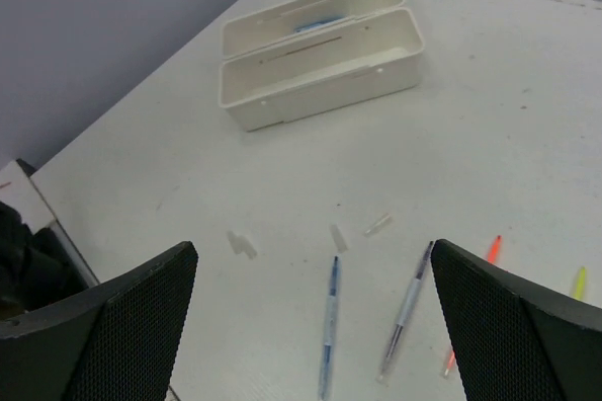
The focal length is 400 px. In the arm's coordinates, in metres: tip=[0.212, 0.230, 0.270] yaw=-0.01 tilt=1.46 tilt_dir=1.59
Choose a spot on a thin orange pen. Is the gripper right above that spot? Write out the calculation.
Thin orange pen: at (494, 248)
Going straight down, the gripper lands at: (394, 366)
Gap right in the image ≈ 0.108 m
Gap up in the image ≈ 0.102 m
Image right, in the arm's axes = (cos(yaw), sin(yaw)) = (cos(-0.01), sin(-0.01)) = (1.000, -0.010)
Image up, in the arm's axes = (-sin(yaw), cos(yaw)) = (0.010, 1.000)
Move = gap right × image right + gap up × image up = 0.108 × (1.000, -0.010) + 0.102 × (0.010, 1.000) = (0.109, 0.101) m
Target = tip + move = (0.212, 0.230) + (0.109, 0.101) = (0.321, 0.331) m
Length of the move = √(0.109² + 0.101²) = 0.149 m
Lined up (within 0.02 m)? 0.149 ≥ 0.02, so no
